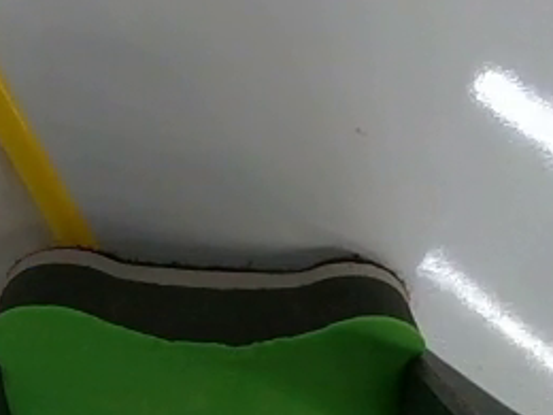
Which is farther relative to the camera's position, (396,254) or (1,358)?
(396,254)

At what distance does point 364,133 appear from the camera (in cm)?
15.1

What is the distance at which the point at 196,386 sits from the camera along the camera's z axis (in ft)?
0.43

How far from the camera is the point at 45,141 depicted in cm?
13.9

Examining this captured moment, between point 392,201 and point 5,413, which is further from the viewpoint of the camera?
point 392,201

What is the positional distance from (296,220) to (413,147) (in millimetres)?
25

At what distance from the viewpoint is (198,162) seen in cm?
14.8

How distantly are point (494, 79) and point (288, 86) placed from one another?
0.124 ft

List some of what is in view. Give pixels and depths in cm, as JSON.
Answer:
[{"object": "eraser", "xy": [200, 403], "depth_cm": 13.3}]

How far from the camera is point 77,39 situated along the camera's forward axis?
0.448 ft

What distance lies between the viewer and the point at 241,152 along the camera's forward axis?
0.485ft

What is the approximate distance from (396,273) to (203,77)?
0.174ft

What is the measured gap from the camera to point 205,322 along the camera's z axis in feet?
0.43

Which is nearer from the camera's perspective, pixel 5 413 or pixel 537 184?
pixel 5 413

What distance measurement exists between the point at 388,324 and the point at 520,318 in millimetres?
51

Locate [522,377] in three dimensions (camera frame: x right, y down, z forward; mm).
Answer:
(51, 36, 177)

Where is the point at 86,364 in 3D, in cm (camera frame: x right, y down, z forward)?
(-3.0, 2.5, 12.8)

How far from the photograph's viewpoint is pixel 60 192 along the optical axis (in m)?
0.14
